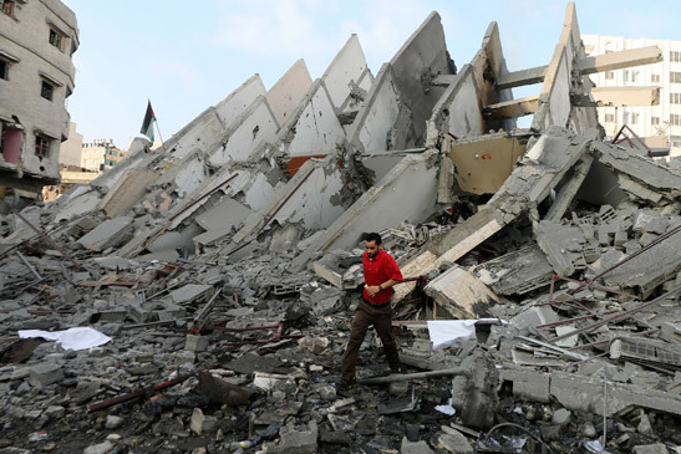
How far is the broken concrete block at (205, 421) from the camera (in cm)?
283.8
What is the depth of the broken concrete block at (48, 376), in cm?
348.2
